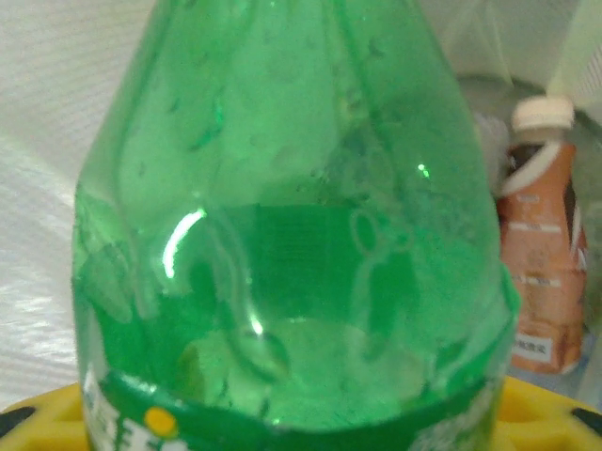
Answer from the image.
- depth of the brown bottle at column 542, row 253
A. 14 cm B. 32 cm C. 9 cm D. 21 cm
- D.
- Depth to the spot at column 574, row 302, please.
A. 33 cm B. 9 cm C. 21 cm D. 14 cm
- C.
- From where this photo was taken, how far away is the spot at column 523, row 231?
A. 48 cm B. 22 cm C. 10 cm
- B.
- Give me the range from the camera to the spot at column 526, row 343.
A. 21 cm B. 45 cm C. 94 cm D. 196 cm
- A.
- How far off is the spot at column 560, row 352 from whoever took this picture?
A. 21 cm B. 106 cm C. 36 cm D. 62 cm
- A.
